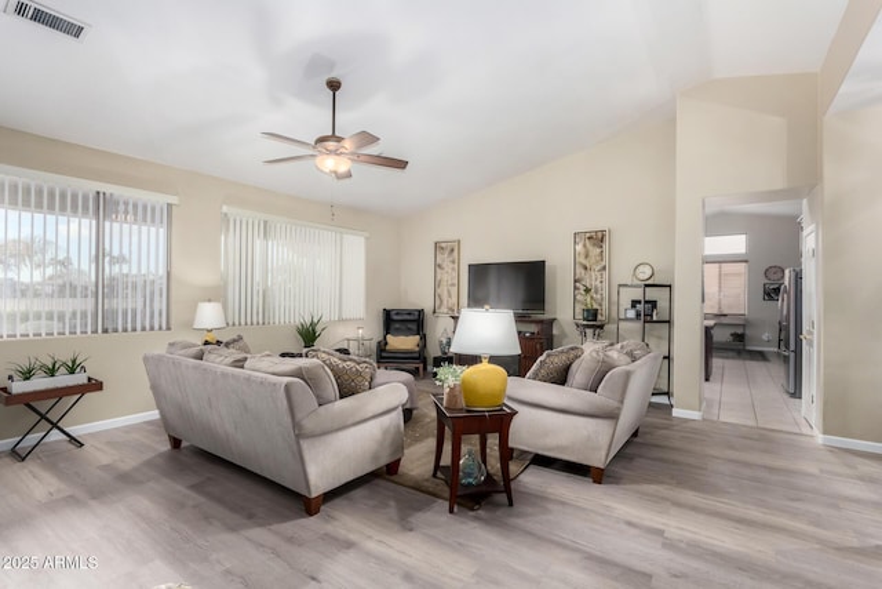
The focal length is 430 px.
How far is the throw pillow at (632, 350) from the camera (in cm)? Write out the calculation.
Edges: (614, 348), (650, 348)
True span ≈ 31.2 cm
Apparent span = 650 − 614 = 36 px
Distance from the camera = focal length × true span ÷ apparent span = 430 × 31.2 ÷ 36 = 372.7 cm
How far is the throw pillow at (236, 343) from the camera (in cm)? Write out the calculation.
Edges: (222, 342), (250, 350)
True span ≈ 29.1 cm
Apparent span = √((250 − 222)² + (350 − 342)²) = 29 px
Distance from the camera = focal length × true span ÷ apparent span = 430 × 29.1 ÷ 29 = 431.5 cm
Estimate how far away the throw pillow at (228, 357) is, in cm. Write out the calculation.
Edges: (203, 352), (246, 361)
True span ≈ 31.3 cm
Apparent span = √((246 − 203)² + (361 − 352)²) = 44 px
Distance from the camera = focal length × true span ÷ apparent span = 430 × 31.3 ÷ 44 = 305.9 cm
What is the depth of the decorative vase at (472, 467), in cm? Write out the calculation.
Edges: (472, 448), (472, 486)
True span ≈ 25.2 cm
Apparent span = 486 − 448 = 38 px
Distance from the camera = focal length × true span ÷ apparent span = 430 × 25.2 ÷ 38 = 285.2 cm
